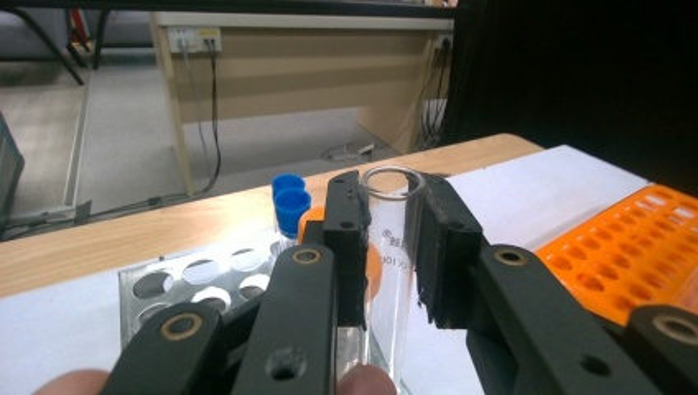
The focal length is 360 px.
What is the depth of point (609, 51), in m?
1.039
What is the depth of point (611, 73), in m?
1.045
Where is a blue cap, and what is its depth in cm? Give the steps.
Position in the image: (292, 201)
Edges: (280, 228), (297, 189)
Size in the image = √((297 − 280)² + (228 − 189)²) = 43 px
Actual size ≈ 1.9 cm
Depth = focal length × actual size / size in the image = 360 × 1.9 / 43 = 15.9 cm
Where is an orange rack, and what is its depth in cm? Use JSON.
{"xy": [621, 259], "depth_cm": 27.1}
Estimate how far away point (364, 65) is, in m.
1.638
